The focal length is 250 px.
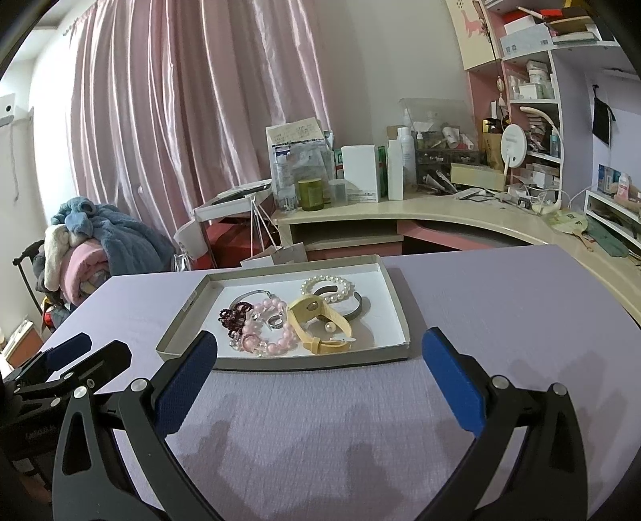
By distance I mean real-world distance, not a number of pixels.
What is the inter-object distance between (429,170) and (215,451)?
3.362 feet

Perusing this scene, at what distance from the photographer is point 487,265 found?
0.35 metres

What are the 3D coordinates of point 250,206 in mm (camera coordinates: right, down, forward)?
(-199, -154, 678)

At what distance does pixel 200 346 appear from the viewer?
84mm

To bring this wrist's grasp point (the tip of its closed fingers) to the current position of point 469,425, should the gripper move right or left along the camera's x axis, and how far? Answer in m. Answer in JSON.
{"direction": "right", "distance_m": 0.045}

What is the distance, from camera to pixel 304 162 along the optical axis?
742 millimetres

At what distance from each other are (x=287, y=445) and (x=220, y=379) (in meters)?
0.11

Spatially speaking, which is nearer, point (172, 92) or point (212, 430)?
point (212, 430)

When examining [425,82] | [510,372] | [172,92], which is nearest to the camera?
[510,372]

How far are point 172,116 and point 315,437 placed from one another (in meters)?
1.19

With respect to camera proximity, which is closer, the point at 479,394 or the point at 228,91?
the point at 479,394

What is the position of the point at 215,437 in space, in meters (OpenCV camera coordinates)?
(-0.096, 0.162, 0.169)

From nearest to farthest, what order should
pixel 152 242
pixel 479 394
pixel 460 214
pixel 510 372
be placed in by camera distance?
pixel 479 394
pixel 510 372
pixel 460 214
pixel 152 242

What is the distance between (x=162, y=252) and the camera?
109.1 centimetres

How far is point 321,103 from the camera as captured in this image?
33.56 inches

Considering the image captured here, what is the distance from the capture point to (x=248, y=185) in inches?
38.31

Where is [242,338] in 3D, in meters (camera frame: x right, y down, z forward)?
(-0.096, 0.096, 0.284)

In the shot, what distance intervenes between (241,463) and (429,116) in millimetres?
1195

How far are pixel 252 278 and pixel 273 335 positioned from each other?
13.8cm

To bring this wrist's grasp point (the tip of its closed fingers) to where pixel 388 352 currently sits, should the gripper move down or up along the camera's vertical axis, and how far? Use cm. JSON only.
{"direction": "down", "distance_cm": 5.1}

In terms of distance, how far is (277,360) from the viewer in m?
0.23

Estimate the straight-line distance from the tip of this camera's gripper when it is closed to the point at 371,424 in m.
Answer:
0.12

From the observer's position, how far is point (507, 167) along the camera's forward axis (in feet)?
2.22

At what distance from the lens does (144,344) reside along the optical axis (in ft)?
0.94

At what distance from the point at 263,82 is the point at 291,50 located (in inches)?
7.75

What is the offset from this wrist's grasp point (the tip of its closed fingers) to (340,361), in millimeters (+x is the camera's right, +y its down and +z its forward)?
(19, 61, 97)

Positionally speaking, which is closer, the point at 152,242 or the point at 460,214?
the point at 460,214
